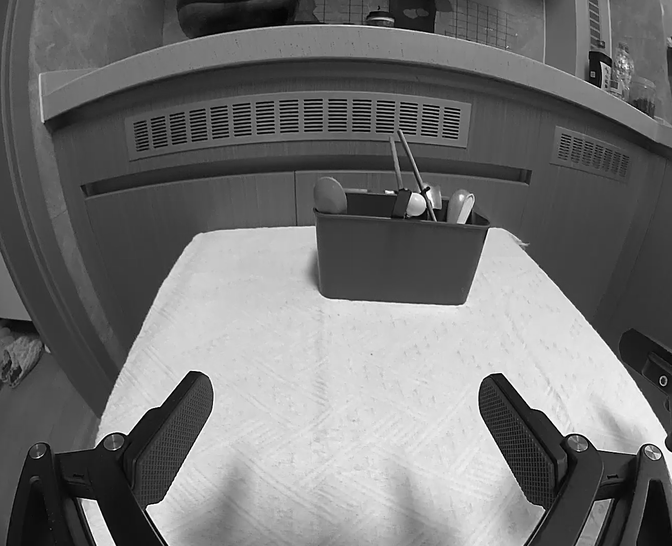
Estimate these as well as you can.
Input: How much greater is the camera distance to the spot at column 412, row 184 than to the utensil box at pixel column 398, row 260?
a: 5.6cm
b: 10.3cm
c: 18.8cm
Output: c
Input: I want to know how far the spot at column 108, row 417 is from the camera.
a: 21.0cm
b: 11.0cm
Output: a
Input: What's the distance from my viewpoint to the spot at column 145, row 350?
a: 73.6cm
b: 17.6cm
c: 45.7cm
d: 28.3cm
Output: d
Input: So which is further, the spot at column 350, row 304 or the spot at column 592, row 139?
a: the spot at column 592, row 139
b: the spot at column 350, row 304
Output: a
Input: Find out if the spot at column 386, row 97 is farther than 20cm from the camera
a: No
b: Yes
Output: b
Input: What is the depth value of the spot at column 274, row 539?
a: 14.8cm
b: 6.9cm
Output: a
